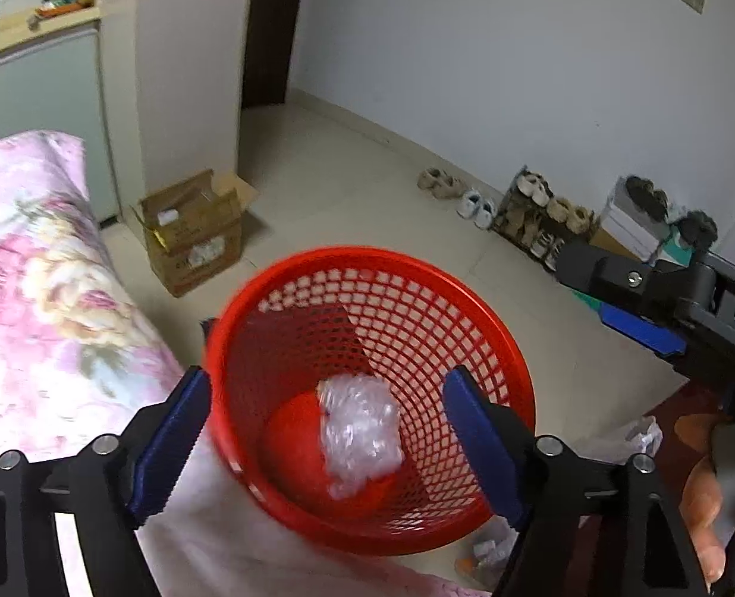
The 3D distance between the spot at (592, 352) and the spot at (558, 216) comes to 0.57 metres.
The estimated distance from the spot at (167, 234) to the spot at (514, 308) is 1.18 metres.
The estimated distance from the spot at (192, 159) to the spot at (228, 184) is 0.13 metres.
